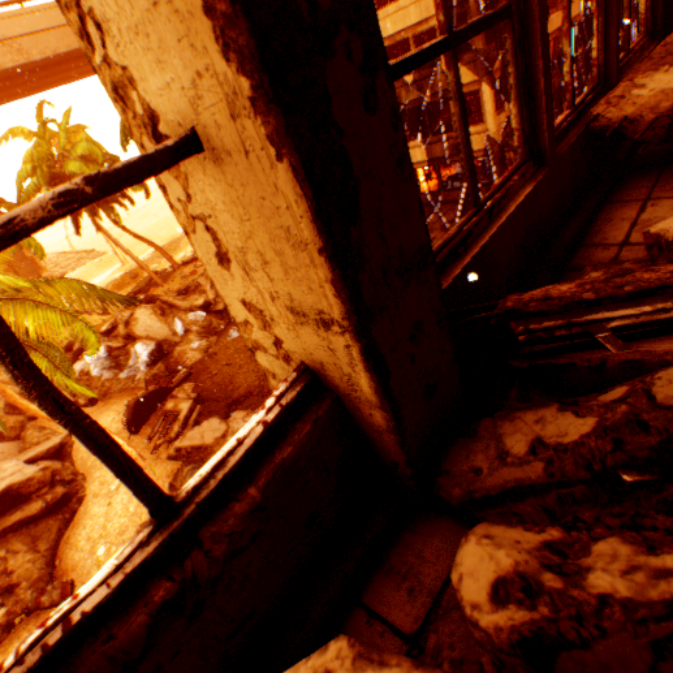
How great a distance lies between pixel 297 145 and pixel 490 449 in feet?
3.23

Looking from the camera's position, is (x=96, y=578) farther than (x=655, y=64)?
No

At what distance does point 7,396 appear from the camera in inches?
376

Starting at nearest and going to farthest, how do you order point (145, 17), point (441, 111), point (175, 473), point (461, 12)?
point (145, 17), point (175, 473), point (461, 12), point (441, 111)

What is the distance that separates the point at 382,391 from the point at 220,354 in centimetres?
1778

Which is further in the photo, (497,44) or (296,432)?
(497,44)

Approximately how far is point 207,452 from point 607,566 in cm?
1226

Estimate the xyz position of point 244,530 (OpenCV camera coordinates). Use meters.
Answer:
(-0.25, 0.52, 1.10)

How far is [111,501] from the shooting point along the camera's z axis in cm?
1219

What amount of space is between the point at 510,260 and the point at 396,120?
54.1 inches

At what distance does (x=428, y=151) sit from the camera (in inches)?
895

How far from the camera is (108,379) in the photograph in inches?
716

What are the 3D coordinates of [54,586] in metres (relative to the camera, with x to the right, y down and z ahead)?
(-7.24, 6.40, 10.12)

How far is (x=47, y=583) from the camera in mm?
10548

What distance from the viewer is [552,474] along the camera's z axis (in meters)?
1.11

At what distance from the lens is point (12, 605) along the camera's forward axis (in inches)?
386

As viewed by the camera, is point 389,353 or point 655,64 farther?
point 655,64

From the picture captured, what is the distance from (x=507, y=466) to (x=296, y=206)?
35.5 inches

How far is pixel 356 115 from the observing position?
3.09 feet

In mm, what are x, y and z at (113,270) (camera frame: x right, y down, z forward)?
(-23367, -6914, 42265)

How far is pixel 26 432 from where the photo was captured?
53.4 feet

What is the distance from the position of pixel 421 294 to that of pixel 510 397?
522mm

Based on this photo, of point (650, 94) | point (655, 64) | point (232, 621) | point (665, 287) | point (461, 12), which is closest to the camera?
point (232, 621)
